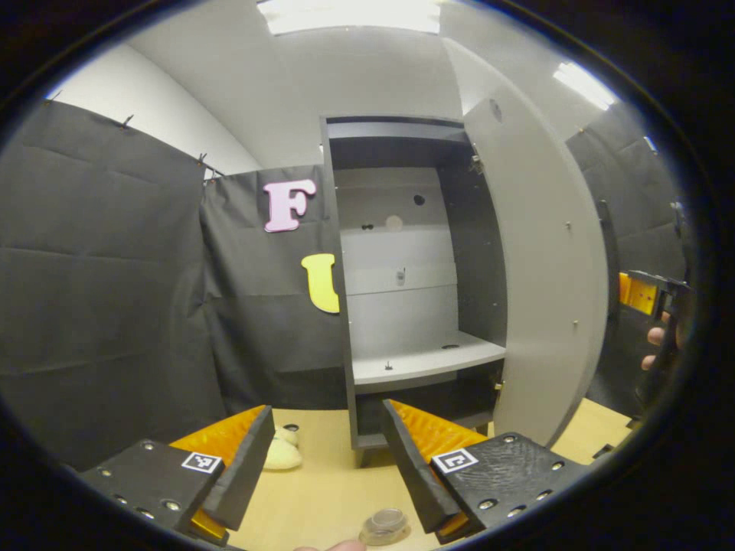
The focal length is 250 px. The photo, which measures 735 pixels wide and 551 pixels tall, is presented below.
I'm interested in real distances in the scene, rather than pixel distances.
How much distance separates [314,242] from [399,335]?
0.723 metres

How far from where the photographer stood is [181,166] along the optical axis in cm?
93.1

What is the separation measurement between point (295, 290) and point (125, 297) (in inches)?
30.77

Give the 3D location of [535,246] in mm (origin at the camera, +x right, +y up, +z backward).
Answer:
(346, 65, -411)

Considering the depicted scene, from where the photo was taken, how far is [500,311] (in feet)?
1.888

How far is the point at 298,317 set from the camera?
3.614 ft

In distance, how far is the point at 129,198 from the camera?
58.9 centimetres

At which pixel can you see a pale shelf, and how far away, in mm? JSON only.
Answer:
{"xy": [425, 358], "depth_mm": 574}

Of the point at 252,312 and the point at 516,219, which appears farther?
the point at 252,312

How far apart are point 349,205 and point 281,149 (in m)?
2.614

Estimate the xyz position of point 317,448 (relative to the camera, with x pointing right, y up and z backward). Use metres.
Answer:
(-0.130, -0.629, -0.588)

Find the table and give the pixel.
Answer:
(314, 490)

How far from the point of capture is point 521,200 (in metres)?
0.425

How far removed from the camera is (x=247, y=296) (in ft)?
3.486

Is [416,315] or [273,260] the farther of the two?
[273,260]

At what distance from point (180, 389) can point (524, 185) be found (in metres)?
1.405

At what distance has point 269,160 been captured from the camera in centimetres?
282.8

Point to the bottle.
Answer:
[385, 526]

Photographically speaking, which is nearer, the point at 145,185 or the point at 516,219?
the point at 516,219

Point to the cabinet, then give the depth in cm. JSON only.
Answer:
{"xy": [406, 252], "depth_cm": 80.7}

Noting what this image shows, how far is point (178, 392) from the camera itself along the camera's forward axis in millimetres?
700
